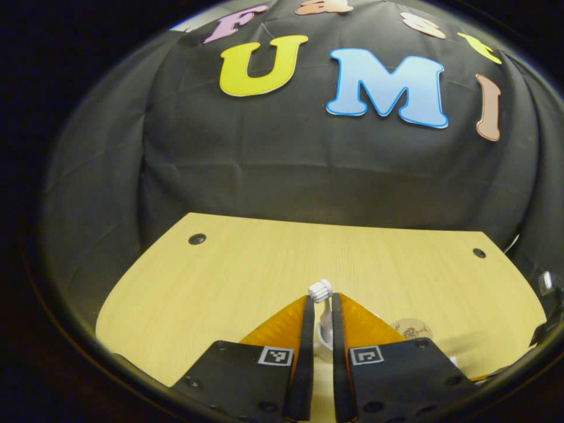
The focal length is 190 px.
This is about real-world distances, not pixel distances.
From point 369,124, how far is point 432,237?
46.1 centimetres

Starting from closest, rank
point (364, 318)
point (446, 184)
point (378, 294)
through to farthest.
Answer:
1. point (364, 318)
2. point (378, 294)
3. point (446, 184)

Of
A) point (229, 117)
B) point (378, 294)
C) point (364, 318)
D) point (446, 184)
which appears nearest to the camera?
point (364, 318)

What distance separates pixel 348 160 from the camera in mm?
535

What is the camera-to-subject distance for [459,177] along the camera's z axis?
1.350 feet

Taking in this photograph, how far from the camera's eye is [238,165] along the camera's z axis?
0.648 m

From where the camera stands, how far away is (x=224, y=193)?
2.320ft

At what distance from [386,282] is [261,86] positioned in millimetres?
765

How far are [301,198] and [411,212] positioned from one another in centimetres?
39.2

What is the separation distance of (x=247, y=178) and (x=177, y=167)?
364 millimetres

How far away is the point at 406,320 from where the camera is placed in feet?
0.734

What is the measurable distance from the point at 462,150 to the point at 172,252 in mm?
960

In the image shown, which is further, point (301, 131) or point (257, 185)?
point (257, 185)

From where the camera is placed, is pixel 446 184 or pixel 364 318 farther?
pixel 446 184

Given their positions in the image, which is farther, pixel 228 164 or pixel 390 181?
pixel 228 164

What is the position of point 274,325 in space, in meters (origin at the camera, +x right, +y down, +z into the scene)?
(-0.008, 0.079, 0.094)

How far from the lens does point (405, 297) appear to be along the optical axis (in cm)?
27.7

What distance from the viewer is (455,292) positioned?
24.0cm

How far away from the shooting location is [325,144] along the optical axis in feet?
1.766

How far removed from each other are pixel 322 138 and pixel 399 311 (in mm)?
563

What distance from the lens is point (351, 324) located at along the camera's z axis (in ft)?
0.292

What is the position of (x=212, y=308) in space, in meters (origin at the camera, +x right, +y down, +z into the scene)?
(-0.139, 0.199, 0.288)

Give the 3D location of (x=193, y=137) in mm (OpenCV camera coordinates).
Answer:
(-377, -337, 647)
